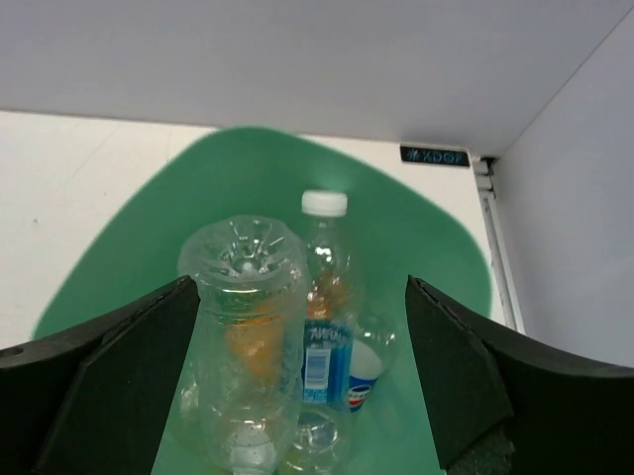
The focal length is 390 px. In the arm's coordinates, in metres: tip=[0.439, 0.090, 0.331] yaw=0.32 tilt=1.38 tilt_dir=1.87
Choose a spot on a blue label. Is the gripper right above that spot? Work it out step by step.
Blue label: pixel (327, 338)
Spot straight below the gripper: (280, 391)
Error right in the image ~ 0.028 m
Error up in the image ~ 0.014 m
Image right, in the arm's axes = (cos(yaw), sin(yaw)) = (cos(0.32), sin(0.32)) = (0.949, 0.315)
Image up, in the arm's axes = (-sin(yaw), cos(yaw)) = (-0.315, 0.949)
Move = error right * image right + error up * image up = 0.028 * (0.949, 0.315) + 0.014 * (-0.315, 0.949) = (0.022, 0.022) m
Goal = tip + move = (0.439, 0.090) + (0.022, 0.022) = (0.461, 0.112) m
Length of the move = sqrt(0.022**2 + 0.022**2) = 0.031 m
Lined up (within 0.02 m)? 0.031 >= 0.02, so no
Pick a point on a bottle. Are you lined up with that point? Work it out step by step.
Bottle: pixel (320, 421)
Spot straight below the gripper: (280, 391)
Error right in the image ~ 0.029 m
Error up in the image ~ -0.037 m
Image right, in the arm's axes = (cos(yaw), sin(yaw)) = (cos(0.32), sin(0.32)) = (0.949, 0.315)
Image up, in the arm's axes = (-sin(yaw), cos(yaw)) = (-0.315, 0.949)
Move = error right * image right + error up * image up = 0.029 * (0.949, 0.315) + (-0.037) * (-0.315, 0.949) = (0.039, -0.026) m
Goal = tip + move = (0.439, 0.090) + (0.039, -0.026) = (0.478, 0.064) m
Length of the move = sqrt(0.039**2 + (-0.026)**2) = 0.047 m
Lined up (within 0.02 m)? 0.047 >= 0.02, so no
